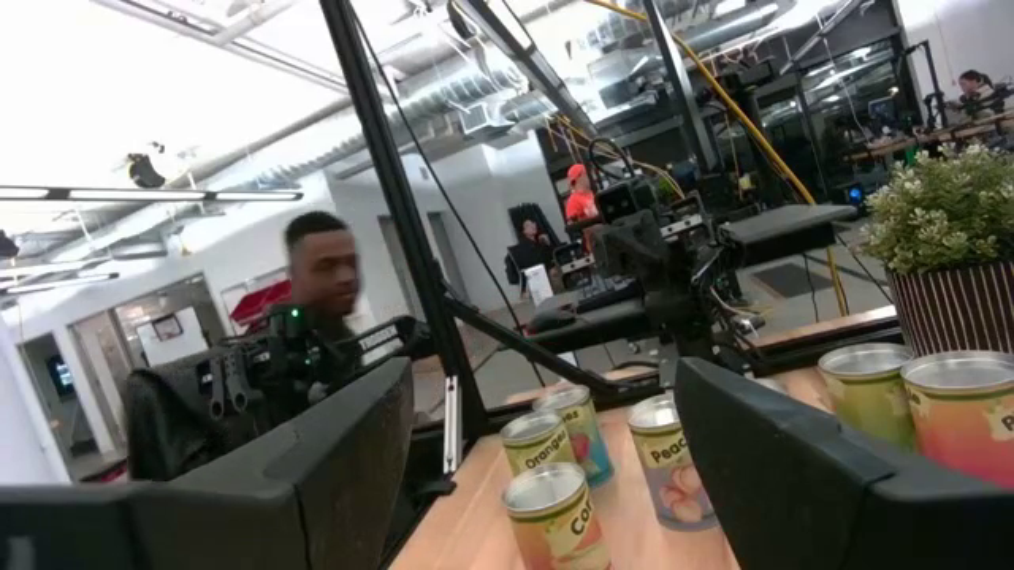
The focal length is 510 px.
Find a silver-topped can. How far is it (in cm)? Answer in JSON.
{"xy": [567, 401], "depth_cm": 56.3}
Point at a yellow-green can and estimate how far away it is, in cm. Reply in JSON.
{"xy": [533, 436], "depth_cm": 49.6}
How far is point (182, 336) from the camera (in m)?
4.710
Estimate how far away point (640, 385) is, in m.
0.761
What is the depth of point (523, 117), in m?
4.848
